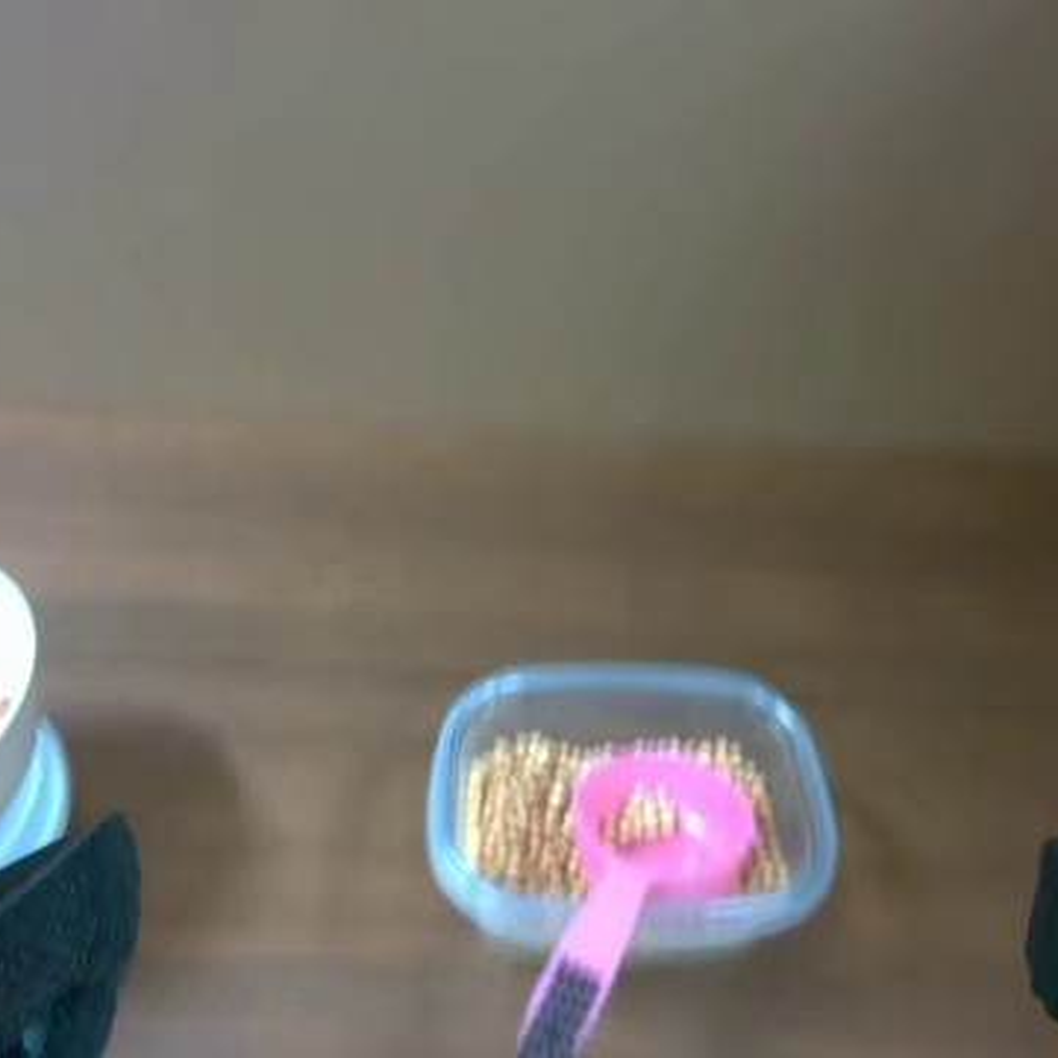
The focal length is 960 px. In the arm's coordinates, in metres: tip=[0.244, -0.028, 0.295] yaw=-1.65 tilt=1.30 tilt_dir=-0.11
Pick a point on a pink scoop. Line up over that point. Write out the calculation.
Pink scoop: at (686, 865)
Going straight down, the gripper lands: below the picture
Offset right in the picture ≈ 0.058 m
Offset up in the picture ≈ 0.144 m
Picture right, in the arm's axes = (cos(yaw), sin(yaw)) = (cos(-1.65), sin(-1.65)) = (-0.079, -0.997)
Picture up, in the arm's axes = (-sin(yaw), cos(yaw)) = (0.997, -0.079)
Move = offset right * picture right + offset up * picture up = 0.058 * (-0.079, -0.997) + 0.144 * (0.997, -0.079) = (0.139, -0.069) m
Target = tip + move = (0.244, -0.028) + (0.139, -0.069) = (0.383, -0.097) m
Distance to move = sqrt(0.139^2 + (-0.069)^2) = 0.155 m
Lined up already (within 0.02 m)? 0.155 >= 0.02, so no
